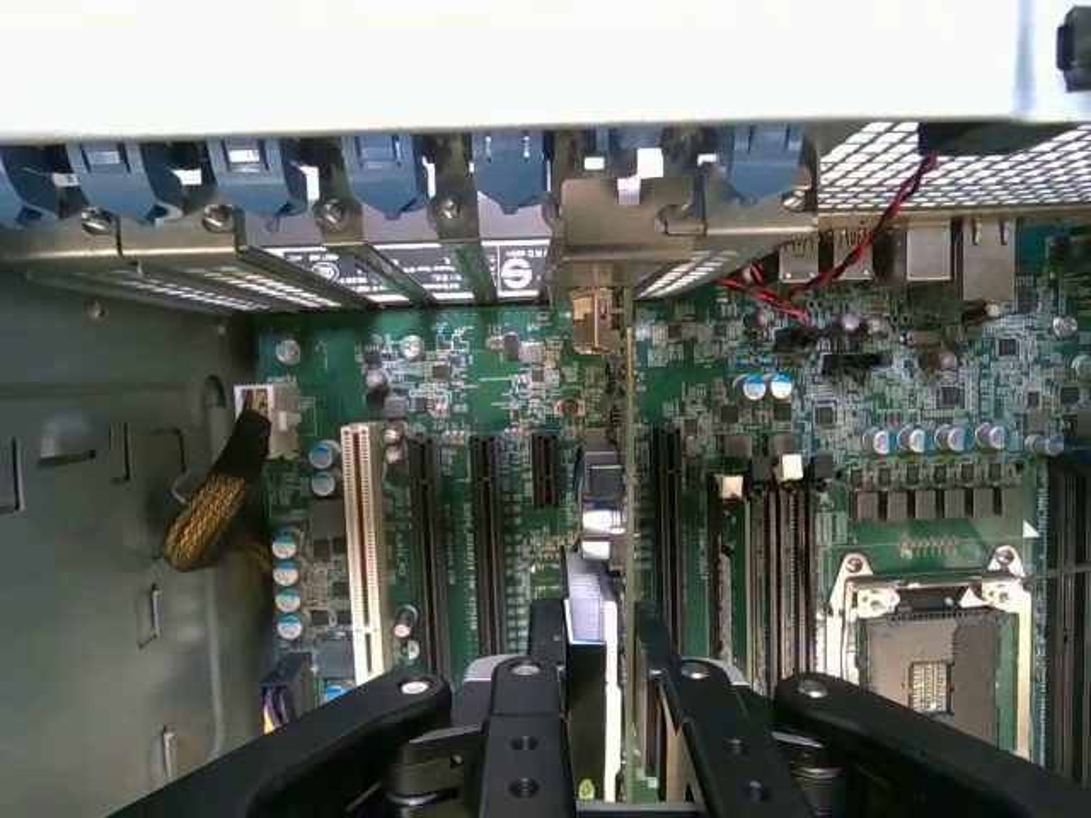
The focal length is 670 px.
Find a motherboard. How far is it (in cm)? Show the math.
Location: (842, 512)
Opposite edges: (270, 493), (1049, 493)
Apparent span = 1049 - 270 = 779 px
Actual span ≈ 27.4 cm
Depth = focal length × actual span / apparent span = 670 × 27.4 / 779 = 23.6 cm
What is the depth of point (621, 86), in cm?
7.6
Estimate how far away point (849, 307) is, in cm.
22.9
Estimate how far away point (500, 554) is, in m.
0.229
